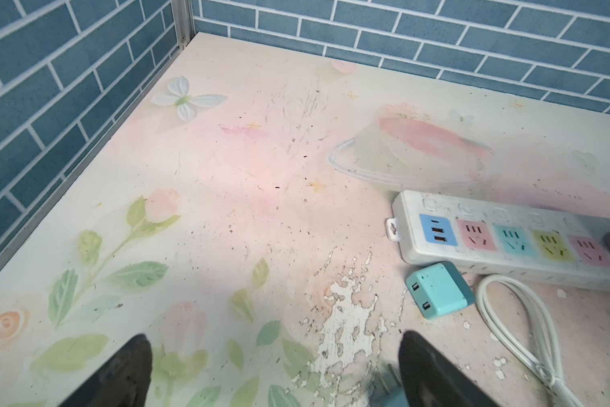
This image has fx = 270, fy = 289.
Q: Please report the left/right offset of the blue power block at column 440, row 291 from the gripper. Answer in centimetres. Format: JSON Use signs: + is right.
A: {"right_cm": 16.0}
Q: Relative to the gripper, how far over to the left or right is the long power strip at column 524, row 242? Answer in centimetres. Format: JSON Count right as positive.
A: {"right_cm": 27.2}
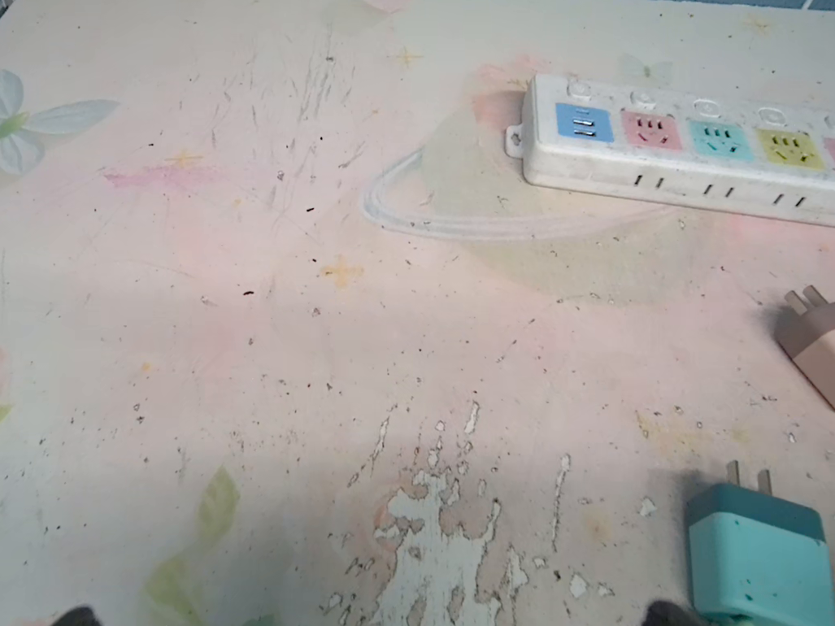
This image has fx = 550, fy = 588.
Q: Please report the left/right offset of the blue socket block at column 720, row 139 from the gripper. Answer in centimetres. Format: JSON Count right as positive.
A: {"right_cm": 21.6}
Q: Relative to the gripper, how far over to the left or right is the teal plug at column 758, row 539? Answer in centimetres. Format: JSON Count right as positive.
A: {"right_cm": 14.5}
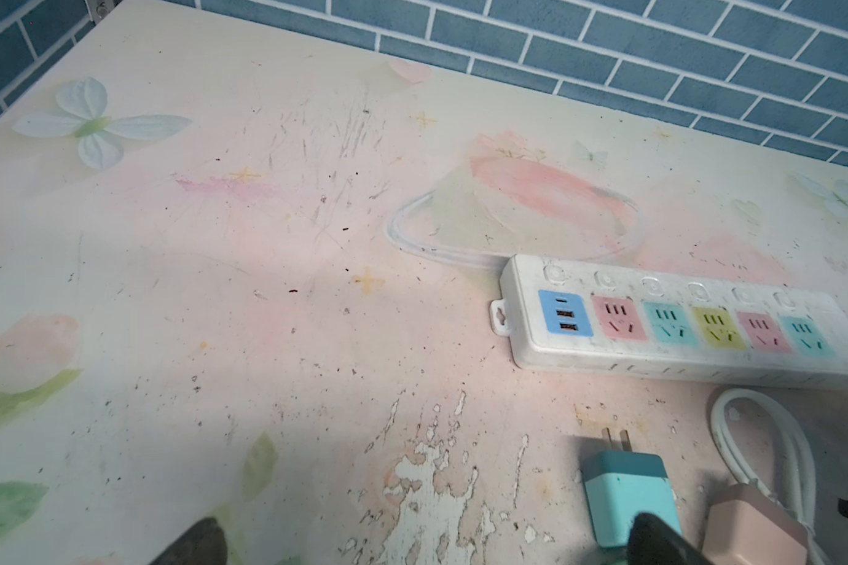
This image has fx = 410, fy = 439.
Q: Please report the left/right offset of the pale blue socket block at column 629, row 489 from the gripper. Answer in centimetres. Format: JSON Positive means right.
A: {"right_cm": 11.4}
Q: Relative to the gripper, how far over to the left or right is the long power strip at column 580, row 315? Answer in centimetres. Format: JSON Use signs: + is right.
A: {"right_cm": 10.8}
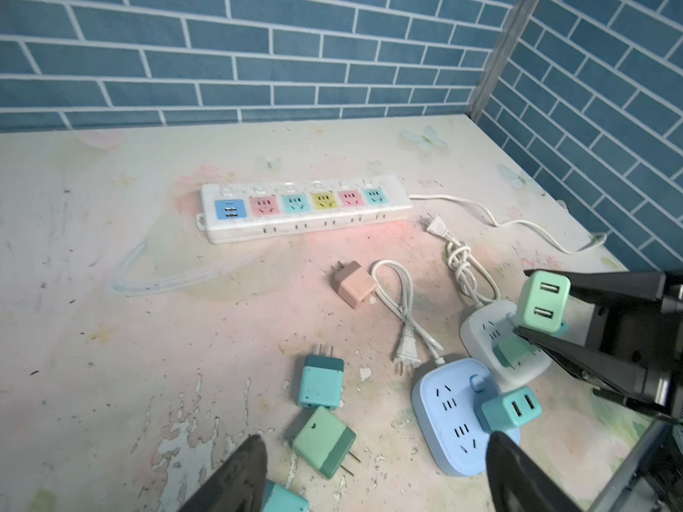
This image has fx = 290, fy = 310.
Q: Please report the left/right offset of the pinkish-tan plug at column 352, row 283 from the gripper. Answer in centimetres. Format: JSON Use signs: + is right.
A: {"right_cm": -2.9}
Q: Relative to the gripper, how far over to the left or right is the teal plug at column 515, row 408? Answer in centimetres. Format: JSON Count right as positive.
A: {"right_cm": 13.1}
